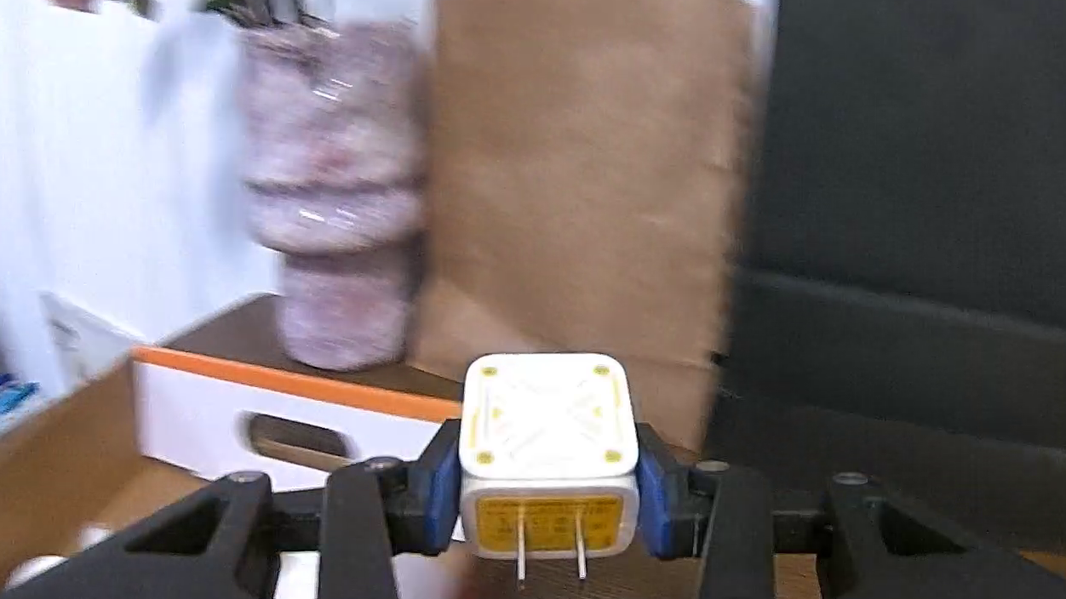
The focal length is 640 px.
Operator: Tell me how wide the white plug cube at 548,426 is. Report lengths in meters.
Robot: The white plug cube at 548,426: about 0.033 meters.
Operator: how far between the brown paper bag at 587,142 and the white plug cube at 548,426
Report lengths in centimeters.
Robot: Estimated: 25.8 centimeters.
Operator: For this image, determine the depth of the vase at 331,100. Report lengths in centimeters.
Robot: Close to 36.3 centimeters.
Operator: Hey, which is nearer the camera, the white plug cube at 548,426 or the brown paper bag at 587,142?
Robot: The nearer one is the white plug cube.
